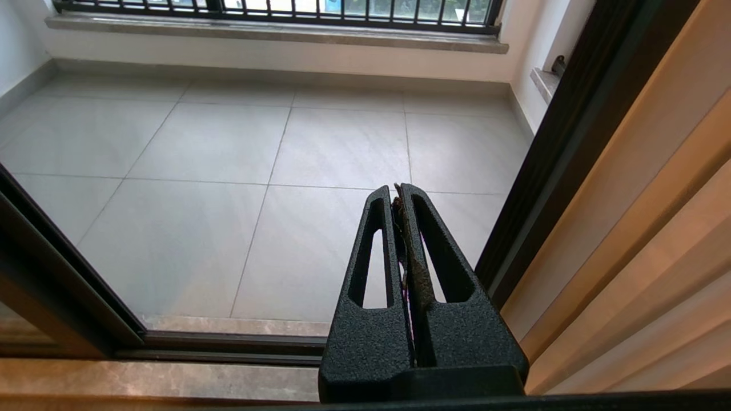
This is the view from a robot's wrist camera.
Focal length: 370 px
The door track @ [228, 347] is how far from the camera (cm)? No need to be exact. I'd estimate 104cm.
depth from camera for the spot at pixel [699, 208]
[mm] The spot at pixel [699, 208] sits about 362mm away.
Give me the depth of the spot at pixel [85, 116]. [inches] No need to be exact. The spot at pixel [85, 116] sits about 68in away.
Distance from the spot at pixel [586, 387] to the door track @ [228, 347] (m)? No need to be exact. ~0.88m
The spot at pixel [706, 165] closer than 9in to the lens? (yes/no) no
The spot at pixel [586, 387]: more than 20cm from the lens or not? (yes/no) yes
